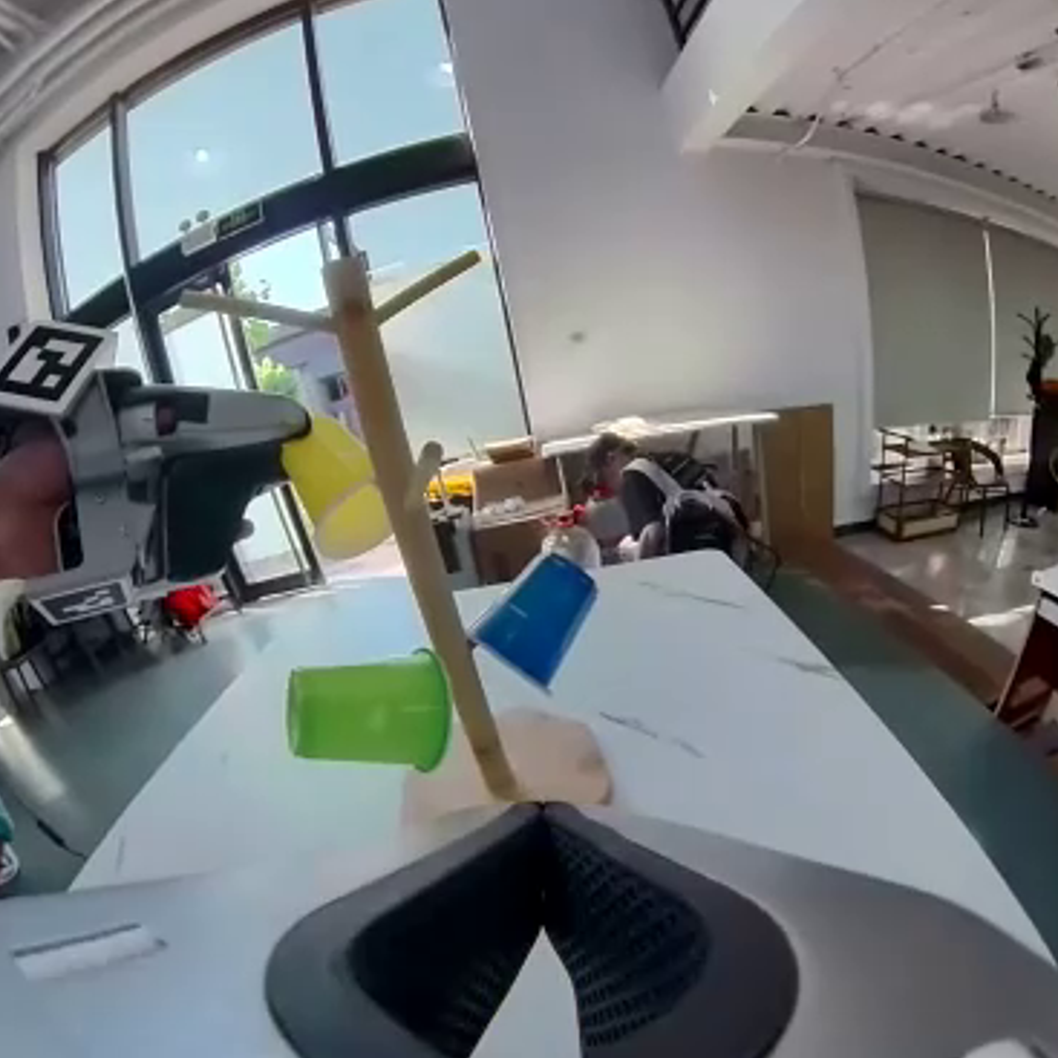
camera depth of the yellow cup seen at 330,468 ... 24 cm
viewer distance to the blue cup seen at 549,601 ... 27 cm
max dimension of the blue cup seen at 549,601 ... 8 cm
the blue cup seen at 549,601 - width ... 5 cm
